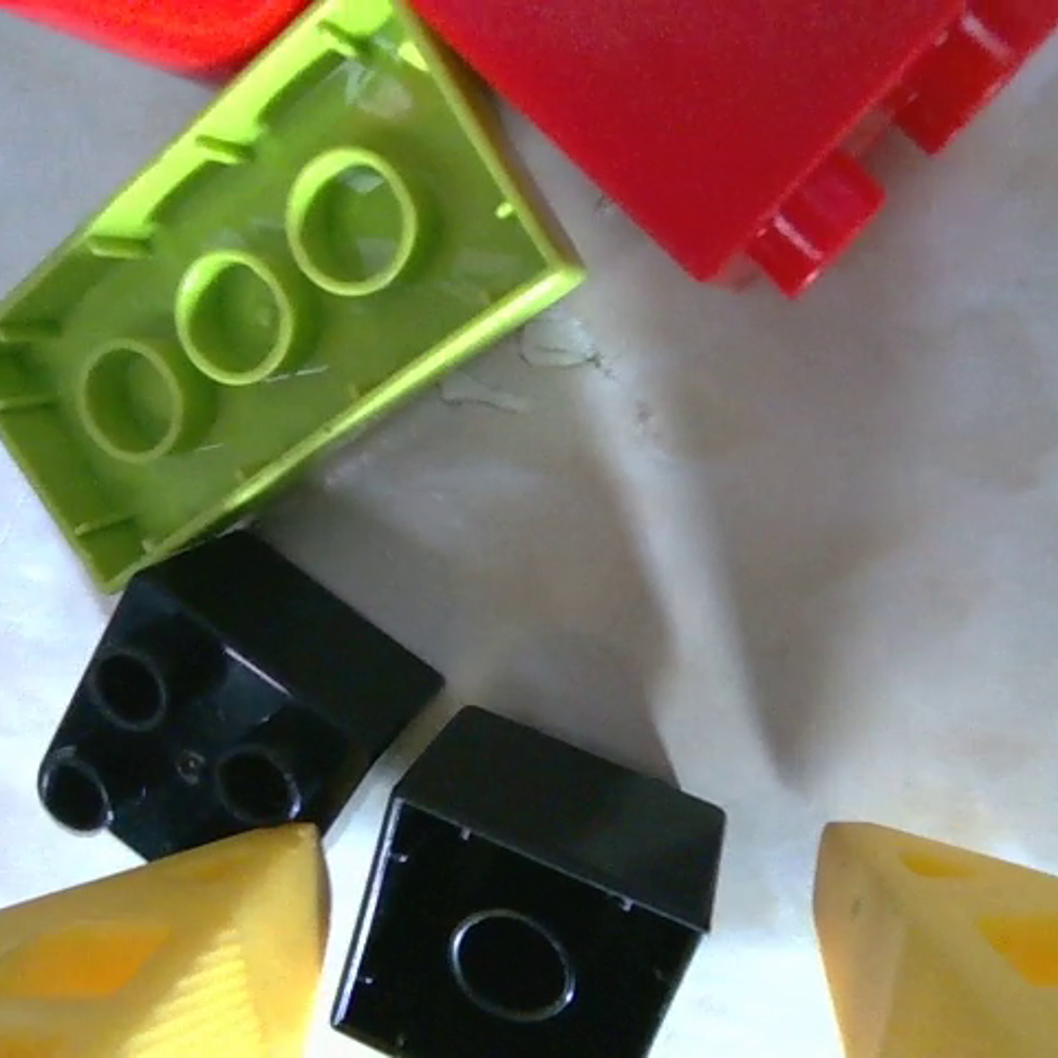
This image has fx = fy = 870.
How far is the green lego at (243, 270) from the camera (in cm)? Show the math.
True size ≈ 3.3 cm
Opposite edges: (164, 153), (352, 430)
Apparent size = √((352 - 164)² + (430 - 153)²) = 335 px
Distance = focal length × true size / apparent size = 870 × 3.3 / 335 = 8.6 cm
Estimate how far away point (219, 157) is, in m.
0.086
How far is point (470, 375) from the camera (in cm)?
9.3
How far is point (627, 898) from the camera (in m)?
0.081
